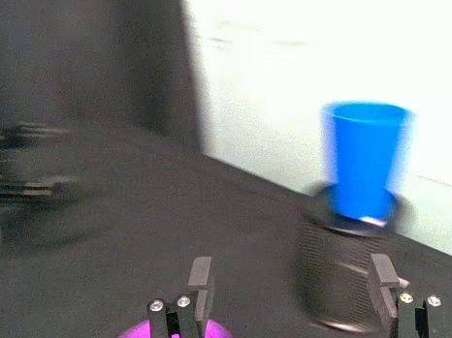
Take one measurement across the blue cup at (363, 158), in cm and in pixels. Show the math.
Actual size ≈ 9.4 cm
Edge pixels: (359, 218), (367, 103)
Apparent size = √((367 − 359)² + (218 − 103)²) = 115 px
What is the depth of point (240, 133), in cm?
102.4
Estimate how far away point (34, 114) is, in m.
0.789
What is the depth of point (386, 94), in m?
0.694
